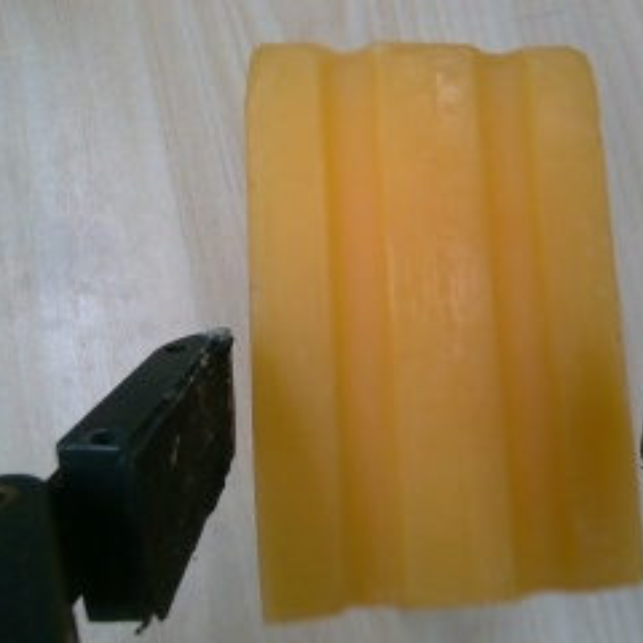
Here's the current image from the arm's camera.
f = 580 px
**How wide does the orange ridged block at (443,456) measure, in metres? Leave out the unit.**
0.067

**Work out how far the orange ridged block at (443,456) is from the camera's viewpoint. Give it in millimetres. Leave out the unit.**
102

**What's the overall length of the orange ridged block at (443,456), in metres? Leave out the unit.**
0.102

